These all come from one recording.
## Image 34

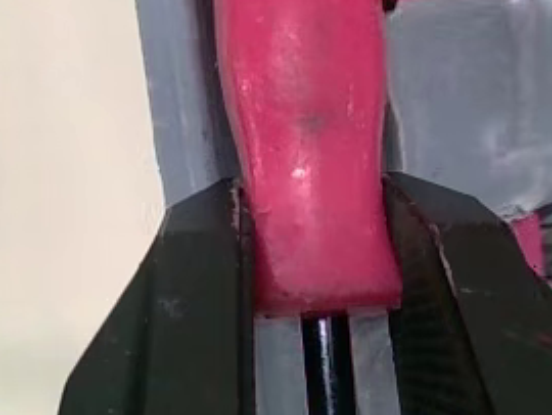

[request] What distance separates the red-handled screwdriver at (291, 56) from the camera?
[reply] ~93 millimeters
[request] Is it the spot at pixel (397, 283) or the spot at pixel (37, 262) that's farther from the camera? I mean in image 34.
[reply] the spot at pixel (37, 262)
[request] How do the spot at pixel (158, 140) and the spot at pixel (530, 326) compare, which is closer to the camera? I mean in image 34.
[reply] the spot at pixel (530, 326)
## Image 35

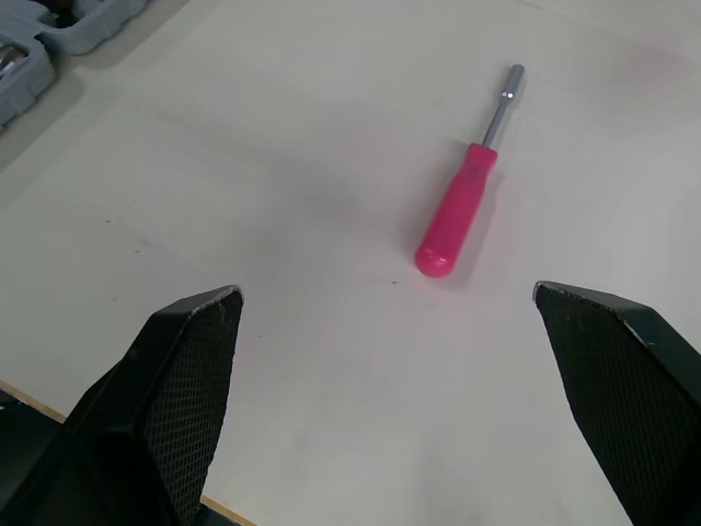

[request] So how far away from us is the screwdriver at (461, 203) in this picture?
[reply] ~218 millimeters
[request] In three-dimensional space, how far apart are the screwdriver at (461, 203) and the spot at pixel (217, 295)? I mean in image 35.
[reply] ~157 millimeters
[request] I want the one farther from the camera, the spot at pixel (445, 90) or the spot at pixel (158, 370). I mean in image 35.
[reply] the spot at pixel (445, 90)
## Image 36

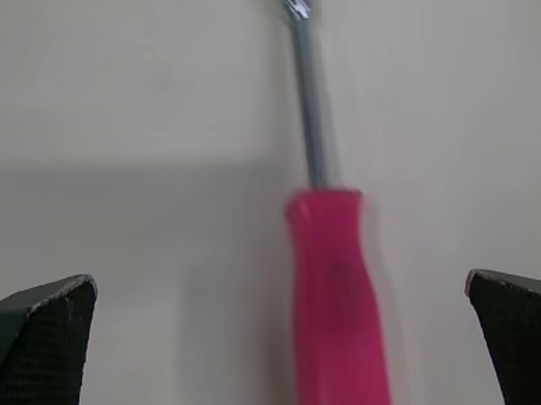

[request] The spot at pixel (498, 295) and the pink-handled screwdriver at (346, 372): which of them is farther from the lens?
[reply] the pink-handled screwdriver at (346, 372)
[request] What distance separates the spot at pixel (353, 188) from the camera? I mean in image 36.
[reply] ~150 millimeters
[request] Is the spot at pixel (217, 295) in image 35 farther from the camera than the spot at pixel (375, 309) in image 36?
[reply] no
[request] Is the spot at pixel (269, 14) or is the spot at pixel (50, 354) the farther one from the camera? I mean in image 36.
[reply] the spot at pixel (269, 14)
